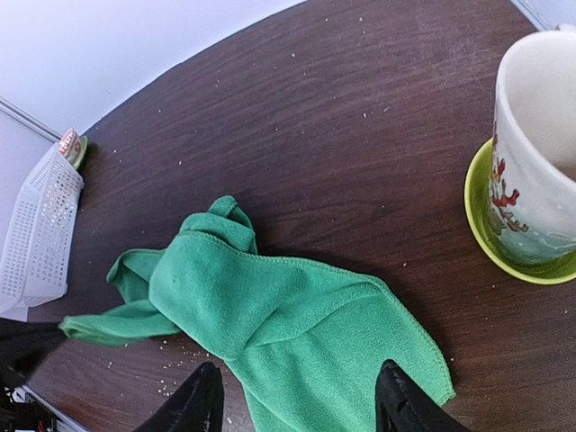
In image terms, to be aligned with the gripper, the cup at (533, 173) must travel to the left.
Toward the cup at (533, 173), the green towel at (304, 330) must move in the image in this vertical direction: up.
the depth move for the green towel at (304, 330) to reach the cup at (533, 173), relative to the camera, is closer
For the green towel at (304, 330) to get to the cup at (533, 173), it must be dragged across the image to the right.
